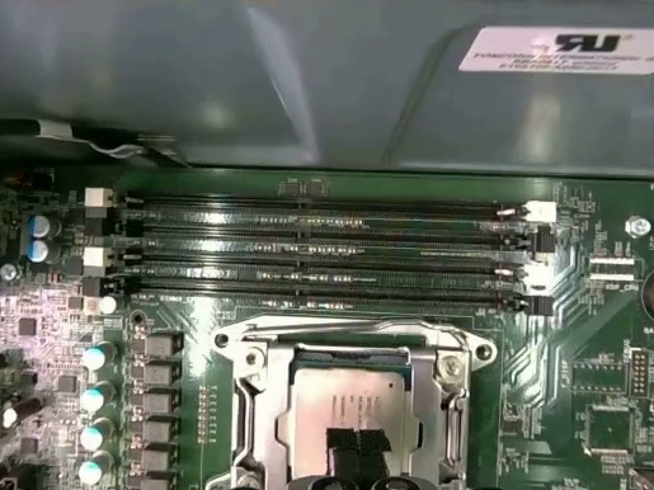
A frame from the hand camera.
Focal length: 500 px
[request] Check whether the point at [240, 199] lies at a greater depth than the point at [252, 79]. Reply YES or NO.
[reply] YES
[request] Check whether the point at [4, 432] lies at a greater depth than the point at [86, 70]. Reply YES or NO.
[reply] YES
[request] How far is the point at [150, 437] from where the picture was taken?
[reply] 17.8 cm
[request] Depth estimate for the point at [362, 324], please.
[reply] 18.0 cm
[request] How far does the point at [86, 70] sit from the point at [240, 199]?
[reply] 9.0 cm
[request] Is the point at [187, 377] at less than 10 cm from the camera? Reply YES or NO.
[reply] NO
[request] If you stretched a string from the point at [150, 437] straight to the point at [252, 79], how long would it be?
[reply] 14.0 cm
